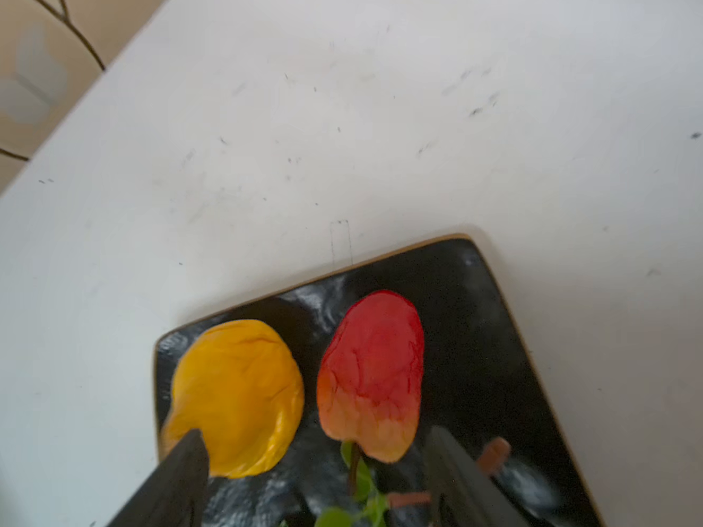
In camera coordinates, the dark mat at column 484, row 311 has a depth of 18 centimetres.
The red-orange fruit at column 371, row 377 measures 4 centimetres across.
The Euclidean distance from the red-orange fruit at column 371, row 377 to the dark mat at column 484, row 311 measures 7 centimetres.
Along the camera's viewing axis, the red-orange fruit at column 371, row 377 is 15 centimetres out.
